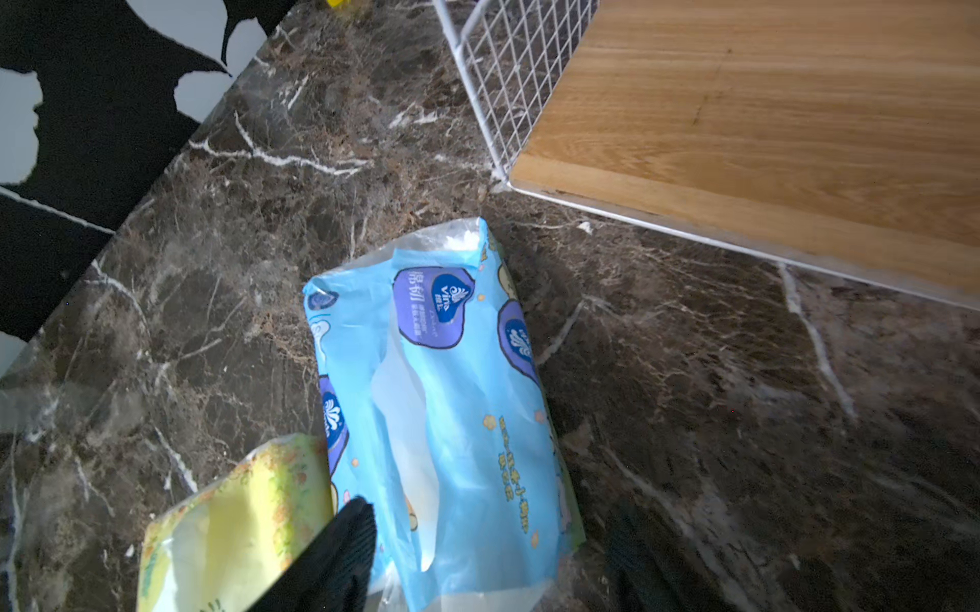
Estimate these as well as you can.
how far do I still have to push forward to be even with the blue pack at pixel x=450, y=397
40 mm.
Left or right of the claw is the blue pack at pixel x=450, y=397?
Left.
